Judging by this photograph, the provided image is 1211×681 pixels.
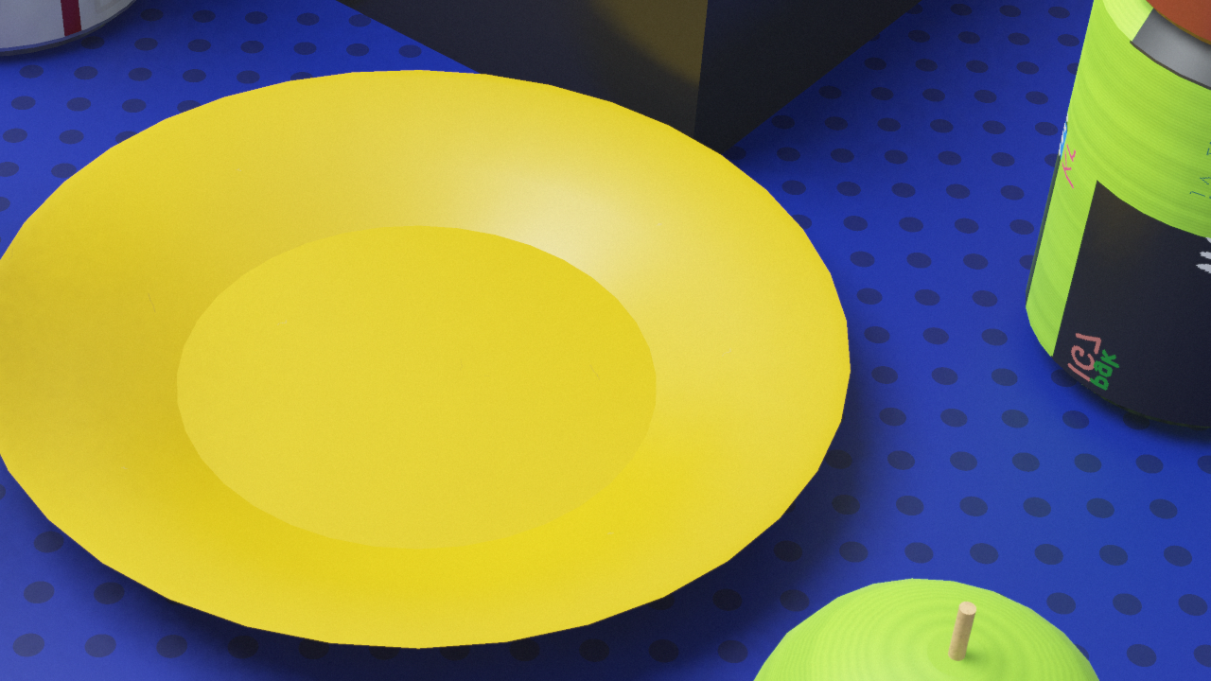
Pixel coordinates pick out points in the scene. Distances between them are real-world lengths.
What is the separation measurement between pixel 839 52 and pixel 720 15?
6.6 cm

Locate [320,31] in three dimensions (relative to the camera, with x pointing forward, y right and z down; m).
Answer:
(0.547, -0.068, -0.073)

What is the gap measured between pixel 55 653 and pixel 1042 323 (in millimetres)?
204

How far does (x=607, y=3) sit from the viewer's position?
1.640 feet

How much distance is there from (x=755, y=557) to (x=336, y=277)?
109 millimetres

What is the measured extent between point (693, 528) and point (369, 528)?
0.197 ft

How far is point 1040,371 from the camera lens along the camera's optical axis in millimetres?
471

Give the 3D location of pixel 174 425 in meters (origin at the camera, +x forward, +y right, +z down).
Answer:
(0.437, -0.082, 0.016)

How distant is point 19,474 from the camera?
0.405 metres

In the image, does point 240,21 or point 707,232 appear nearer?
point 707,232

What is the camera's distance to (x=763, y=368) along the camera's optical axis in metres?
0.446

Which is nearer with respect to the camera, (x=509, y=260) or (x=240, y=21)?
(x=509, y=260)

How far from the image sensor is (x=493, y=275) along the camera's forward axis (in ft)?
1.565

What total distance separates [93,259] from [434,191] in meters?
0.075

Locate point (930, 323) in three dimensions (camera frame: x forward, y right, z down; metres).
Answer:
(0.480, 0.068, -0.003)

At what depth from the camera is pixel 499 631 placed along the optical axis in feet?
1.262

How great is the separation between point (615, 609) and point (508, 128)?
143mm

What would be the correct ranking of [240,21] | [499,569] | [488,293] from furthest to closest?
1. [240,21]
2. [488,293]
3. [499,569]

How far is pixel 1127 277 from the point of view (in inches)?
17.24

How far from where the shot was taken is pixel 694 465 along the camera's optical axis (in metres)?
0.429

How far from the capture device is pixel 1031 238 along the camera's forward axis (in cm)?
50.4

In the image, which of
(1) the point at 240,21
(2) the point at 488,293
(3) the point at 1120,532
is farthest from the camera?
(1) the point at 240,21
